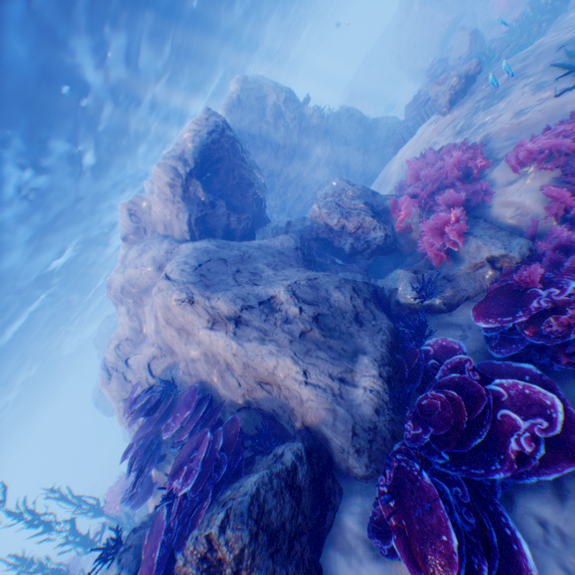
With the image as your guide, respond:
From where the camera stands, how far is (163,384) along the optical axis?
681cm

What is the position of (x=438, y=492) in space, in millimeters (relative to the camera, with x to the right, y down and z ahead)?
(1433, 1943, 2721)

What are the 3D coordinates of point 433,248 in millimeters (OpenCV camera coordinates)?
(3081, -825, 6066)

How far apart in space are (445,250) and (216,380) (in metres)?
5.31

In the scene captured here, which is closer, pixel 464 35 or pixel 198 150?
pixel 198 150

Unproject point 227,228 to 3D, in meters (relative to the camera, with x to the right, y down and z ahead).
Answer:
(-1.84, -1.81, 8.84)

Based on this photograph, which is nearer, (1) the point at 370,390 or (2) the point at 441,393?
(2) the point at 441,393

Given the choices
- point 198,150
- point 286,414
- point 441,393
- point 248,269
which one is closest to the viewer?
point 441,393

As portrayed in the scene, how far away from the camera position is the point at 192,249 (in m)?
7.23

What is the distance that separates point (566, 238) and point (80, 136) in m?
15.6

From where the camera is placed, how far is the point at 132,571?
4309mm

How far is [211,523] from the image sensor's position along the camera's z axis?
10.8 feet

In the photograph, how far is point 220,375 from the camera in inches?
215

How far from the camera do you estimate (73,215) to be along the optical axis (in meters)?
15.2

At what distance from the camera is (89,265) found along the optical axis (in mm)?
22031

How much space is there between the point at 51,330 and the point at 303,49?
44787 mm

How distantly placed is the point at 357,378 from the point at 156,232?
8172 millimetres

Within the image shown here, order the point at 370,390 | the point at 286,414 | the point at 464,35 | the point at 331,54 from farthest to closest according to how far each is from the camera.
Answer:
the point at 331,54 → the point at 464,35 → the point at 286,414 → the point at 370,390

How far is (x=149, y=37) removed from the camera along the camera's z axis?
11.5 metres

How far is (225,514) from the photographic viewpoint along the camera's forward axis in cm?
315

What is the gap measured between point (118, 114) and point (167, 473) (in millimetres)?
14552

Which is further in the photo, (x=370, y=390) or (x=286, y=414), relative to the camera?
(x=286, y=414)

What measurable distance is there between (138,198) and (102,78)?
5248 millimetres
